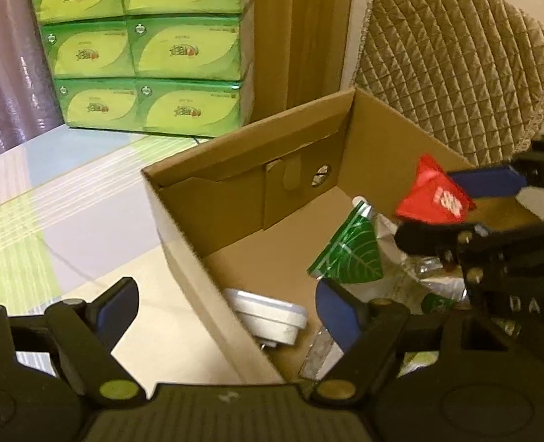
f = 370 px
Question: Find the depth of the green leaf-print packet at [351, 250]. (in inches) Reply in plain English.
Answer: Seen from the camera, the green leaf-print packet at [351, 250] lies at a depth of 12.5in.

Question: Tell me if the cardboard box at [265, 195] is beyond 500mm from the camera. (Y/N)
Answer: N

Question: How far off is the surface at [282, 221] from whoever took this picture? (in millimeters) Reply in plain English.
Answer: From the viewpoint of this photo, the surface at [282, 221] is 382mm away.

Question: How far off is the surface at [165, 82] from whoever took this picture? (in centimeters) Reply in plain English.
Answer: The surface at [165, 82] sits 40.4cm from the camera.

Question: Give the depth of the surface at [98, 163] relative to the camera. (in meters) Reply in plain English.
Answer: Looking through the camera, the surface at [98, 163] is about 0.425m away.

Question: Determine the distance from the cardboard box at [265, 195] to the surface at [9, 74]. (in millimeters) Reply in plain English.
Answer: Measured point to point, the cardboard box at [265, 195] and the surface at [9, 74] are 1201mm apart.

